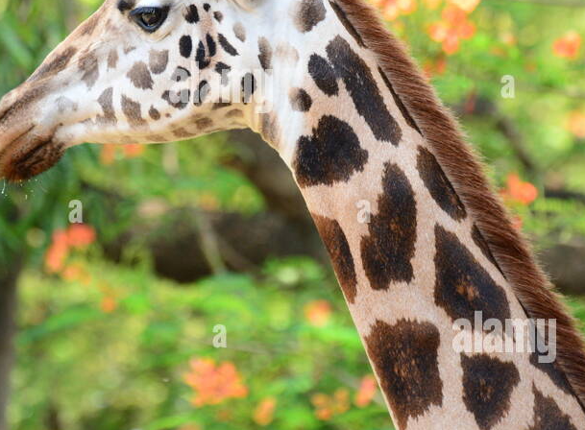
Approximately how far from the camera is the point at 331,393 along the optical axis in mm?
9070

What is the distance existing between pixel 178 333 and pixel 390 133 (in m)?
5.71

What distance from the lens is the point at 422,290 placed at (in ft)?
12.1

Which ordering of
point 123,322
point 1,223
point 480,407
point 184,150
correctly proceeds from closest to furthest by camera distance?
1. point 480,407
2. point 1,223
3. point 184,150
4. point 123,322

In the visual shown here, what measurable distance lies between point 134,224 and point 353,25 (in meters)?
6.34

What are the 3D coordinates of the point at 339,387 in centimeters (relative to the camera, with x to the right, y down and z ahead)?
(29, 106, 901)

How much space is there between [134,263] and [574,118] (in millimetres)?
3997

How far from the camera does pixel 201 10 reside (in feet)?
12.4

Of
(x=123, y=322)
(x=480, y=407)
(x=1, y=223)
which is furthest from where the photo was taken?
(x=123, y=322)

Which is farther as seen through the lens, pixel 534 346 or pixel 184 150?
pixel 184 150

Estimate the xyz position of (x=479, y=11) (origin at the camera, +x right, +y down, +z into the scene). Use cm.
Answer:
(115, -125, 889)

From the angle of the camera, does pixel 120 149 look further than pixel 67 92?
Yes

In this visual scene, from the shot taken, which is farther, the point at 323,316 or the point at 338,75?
the point at 323,316

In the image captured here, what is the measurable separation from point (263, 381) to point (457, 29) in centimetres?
310

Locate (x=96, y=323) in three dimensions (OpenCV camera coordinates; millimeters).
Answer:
(-1634, 909, 12069)

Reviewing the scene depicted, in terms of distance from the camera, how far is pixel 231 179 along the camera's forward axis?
10.2 metres

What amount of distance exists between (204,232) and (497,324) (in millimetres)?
6042

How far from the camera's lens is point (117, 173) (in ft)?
30.8

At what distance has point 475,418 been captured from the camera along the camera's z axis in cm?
364

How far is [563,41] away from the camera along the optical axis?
26.7 feet

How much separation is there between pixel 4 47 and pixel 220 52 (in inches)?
180

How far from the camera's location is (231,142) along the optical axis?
9.97 metres

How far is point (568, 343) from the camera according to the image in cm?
366
